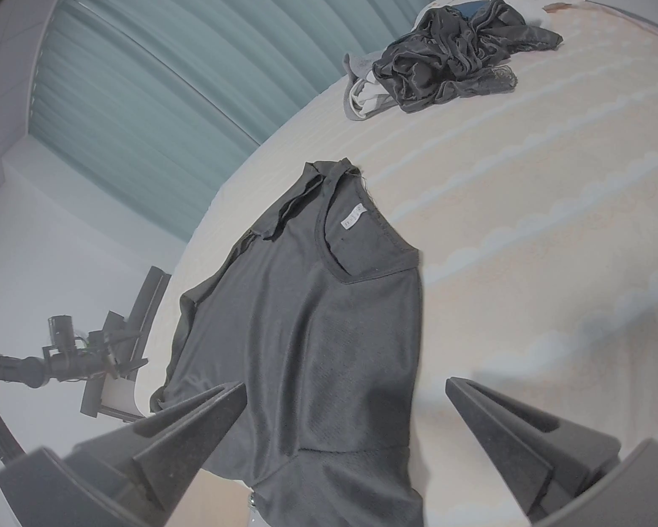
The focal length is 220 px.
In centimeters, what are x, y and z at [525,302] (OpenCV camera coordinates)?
(11.4, 2.1, 9.7)

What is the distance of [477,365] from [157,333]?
0.996 metres

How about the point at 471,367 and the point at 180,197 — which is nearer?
the point at 471,367

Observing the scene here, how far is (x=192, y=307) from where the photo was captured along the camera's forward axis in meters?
0.460

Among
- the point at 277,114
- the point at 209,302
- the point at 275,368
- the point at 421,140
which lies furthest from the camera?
the point at 277,114

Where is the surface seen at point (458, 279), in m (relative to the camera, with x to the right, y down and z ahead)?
(0.088, 0.010, 0.134)

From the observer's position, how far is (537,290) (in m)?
0.095

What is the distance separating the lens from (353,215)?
0.799 feet

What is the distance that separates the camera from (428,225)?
172 millimetres

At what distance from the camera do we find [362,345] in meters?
0.151

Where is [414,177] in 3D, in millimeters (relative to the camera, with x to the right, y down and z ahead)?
(88, -91, 213)

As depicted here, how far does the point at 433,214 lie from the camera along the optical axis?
0.572ft

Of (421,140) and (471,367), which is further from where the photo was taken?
(421,140)

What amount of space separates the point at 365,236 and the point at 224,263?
1.113 ft

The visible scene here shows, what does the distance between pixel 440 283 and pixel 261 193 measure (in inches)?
21.05

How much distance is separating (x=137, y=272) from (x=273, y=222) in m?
2.785

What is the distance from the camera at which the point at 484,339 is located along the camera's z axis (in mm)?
105

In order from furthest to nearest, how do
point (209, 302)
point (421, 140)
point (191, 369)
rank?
point (209, 302) > point (191, 369) > point (421, 140)

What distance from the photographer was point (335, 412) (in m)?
0.127

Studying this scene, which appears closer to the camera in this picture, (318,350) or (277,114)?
(318,350)

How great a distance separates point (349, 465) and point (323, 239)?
0.704 ft

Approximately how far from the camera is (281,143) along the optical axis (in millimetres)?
814

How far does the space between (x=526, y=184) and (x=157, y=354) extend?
0.932 meters
